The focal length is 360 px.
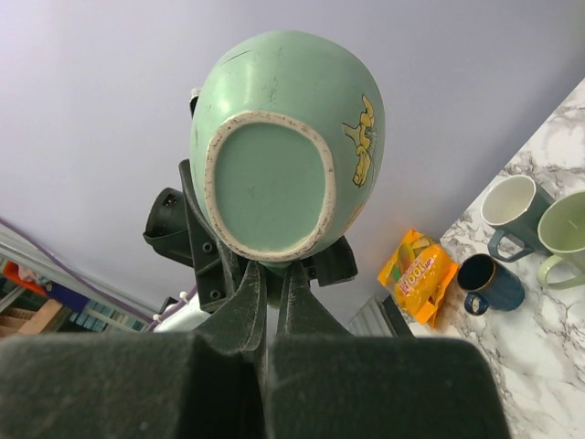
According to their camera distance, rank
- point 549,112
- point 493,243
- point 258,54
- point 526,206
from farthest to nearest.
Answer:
point 549,112 > point 493,243 > point 526,206 > point 258,54

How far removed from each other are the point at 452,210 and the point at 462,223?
5.7 centimetres

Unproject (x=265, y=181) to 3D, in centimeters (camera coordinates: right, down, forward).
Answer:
(-0.8, -1.1, 10.3)

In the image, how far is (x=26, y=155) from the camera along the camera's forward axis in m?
0.65

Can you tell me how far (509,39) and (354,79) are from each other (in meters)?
0.72

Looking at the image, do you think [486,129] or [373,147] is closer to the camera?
[373,147]

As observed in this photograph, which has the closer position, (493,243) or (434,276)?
(493,243)

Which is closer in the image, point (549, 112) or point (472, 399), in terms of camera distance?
point (472, 399)

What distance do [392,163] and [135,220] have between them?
52.8 centimetres

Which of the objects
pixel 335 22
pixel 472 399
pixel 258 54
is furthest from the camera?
pixel 335 22

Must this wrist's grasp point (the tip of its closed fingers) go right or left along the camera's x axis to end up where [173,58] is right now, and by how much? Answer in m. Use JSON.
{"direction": "left", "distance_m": 0.203}

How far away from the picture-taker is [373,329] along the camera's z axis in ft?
2.56

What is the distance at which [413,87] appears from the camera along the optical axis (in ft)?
2.18

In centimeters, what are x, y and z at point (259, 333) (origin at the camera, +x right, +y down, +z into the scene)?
(-0.8, 2.4, 7.7)

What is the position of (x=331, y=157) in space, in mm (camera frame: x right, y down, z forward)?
(10, -18, 100)

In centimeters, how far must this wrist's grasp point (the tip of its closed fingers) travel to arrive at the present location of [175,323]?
35.8

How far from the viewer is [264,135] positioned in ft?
0.32

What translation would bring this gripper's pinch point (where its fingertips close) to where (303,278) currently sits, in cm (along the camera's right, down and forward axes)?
(0.9, -0.1, -3.0)

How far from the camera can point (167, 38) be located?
1.966 feet

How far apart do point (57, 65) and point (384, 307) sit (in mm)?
780

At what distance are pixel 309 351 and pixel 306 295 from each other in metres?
0.07

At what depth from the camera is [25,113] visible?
24.55 inches

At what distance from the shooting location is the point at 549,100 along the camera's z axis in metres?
0.69

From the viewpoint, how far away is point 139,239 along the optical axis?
28.95 inches

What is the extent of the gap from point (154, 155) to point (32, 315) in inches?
78.02

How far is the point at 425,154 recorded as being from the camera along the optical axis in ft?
2.35

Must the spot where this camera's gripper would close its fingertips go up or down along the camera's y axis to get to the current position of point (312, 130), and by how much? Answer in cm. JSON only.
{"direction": "up", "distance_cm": 4.4}
